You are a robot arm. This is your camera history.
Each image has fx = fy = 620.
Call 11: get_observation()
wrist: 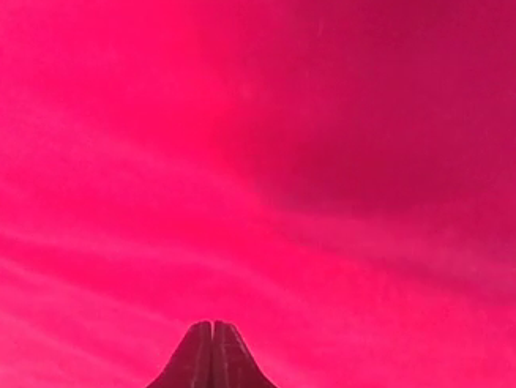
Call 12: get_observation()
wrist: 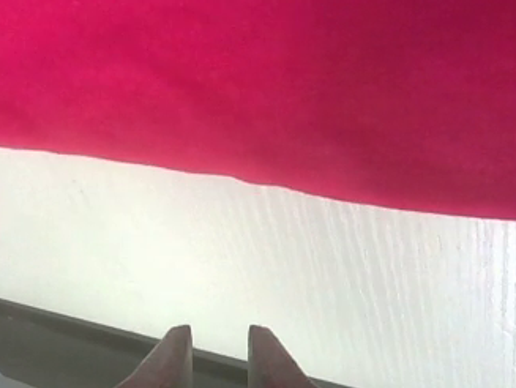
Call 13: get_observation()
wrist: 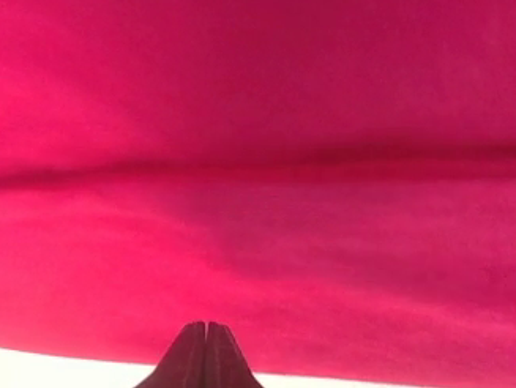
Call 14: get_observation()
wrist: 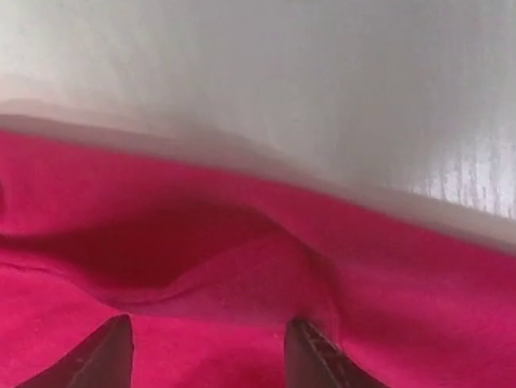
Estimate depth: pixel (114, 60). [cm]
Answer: 12.2 cm
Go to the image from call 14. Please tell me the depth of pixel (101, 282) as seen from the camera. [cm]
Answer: 14.1 cm
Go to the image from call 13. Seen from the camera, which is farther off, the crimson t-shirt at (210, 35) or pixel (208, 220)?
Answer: Pixel (208, 220)
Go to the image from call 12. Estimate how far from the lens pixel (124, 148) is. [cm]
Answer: 23.4 cm
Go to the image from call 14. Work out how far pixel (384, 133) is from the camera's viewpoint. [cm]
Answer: 11.7 cm
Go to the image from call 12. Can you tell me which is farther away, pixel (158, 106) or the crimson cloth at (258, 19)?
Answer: Pixel (158, 106)
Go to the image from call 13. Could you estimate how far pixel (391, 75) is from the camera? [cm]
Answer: 11.6 cm
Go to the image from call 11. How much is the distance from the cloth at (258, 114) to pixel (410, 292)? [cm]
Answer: 6.0 cm
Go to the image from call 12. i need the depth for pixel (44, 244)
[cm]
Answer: 33.0 cm
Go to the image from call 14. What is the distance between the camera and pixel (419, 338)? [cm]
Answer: 14.2 cm
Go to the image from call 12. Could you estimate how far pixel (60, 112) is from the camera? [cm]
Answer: 23.3 cm
